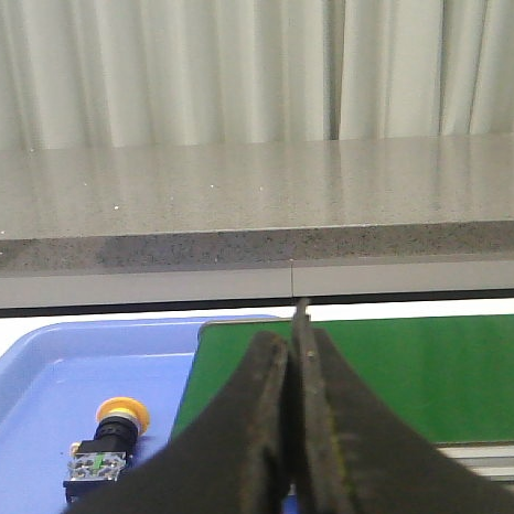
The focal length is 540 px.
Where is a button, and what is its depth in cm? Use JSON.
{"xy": [106, 447], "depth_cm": 36.6}
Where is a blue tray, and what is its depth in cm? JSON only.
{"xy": [1, 386], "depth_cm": 45.6}
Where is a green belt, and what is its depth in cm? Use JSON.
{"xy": [464, 376], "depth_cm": 36.2}
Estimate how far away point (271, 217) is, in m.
0.635
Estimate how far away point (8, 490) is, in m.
0.372
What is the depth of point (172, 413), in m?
0.447
